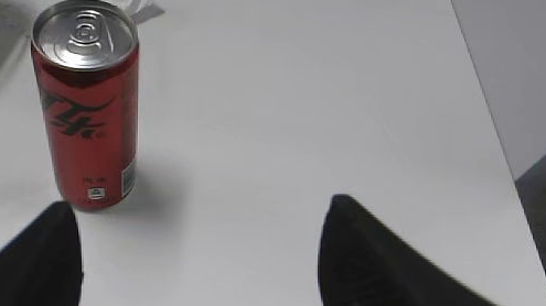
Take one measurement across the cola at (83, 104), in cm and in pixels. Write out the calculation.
True size ≈ 5.3 cm
Endpoints: (41, 104), (137, 104)
Size in the image = 137 - 41 = 96 px
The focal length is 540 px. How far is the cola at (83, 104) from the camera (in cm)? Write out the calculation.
Depth = focal length · true size / size in the image = 540 · 5.3 / 96 = 29.8 cm
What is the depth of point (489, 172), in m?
0.443
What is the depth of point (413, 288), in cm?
8.3
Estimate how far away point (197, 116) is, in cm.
44.6
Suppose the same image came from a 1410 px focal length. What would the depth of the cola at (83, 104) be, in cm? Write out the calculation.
Depth = focal length · true size / size in the image = 1410 · 5.3 / 96 = 77.8 cm
